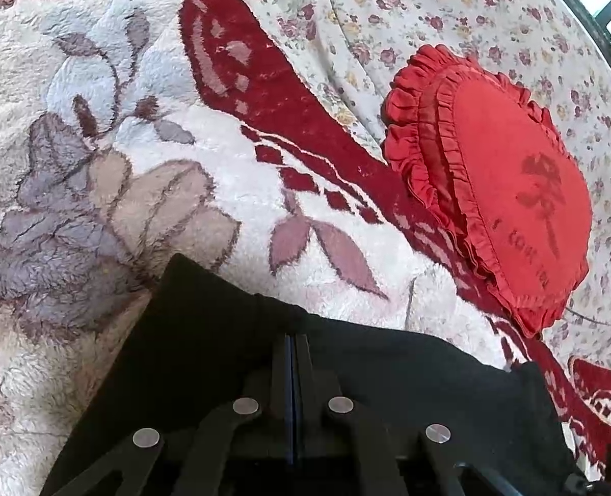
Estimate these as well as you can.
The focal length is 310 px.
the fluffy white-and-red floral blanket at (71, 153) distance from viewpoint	122 mm
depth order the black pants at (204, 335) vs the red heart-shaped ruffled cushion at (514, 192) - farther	The red heart-shaped ruffled cushion
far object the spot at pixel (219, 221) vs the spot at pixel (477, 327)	The spot at pixel (477, 327)
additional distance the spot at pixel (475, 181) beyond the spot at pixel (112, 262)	182 mm
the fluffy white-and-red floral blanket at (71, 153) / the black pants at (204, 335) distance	118 mm
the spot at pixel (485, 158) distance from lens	293 mm
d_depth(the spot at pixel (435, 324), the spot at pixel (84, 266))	81 mm
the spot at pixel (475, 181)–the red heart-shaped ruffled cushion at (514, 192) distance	55 mm
